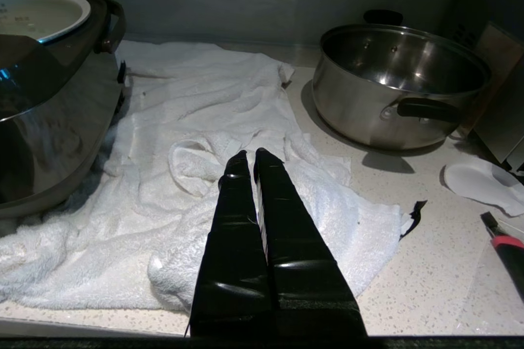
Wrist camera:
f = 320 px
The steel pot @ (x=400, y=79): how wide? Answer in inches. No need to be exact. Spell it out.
nine inches
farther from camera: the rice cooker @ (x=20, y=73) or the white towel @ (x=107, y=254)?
the white towel
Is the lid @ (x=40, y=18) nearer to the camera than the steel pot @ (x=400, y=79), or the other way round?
the lid
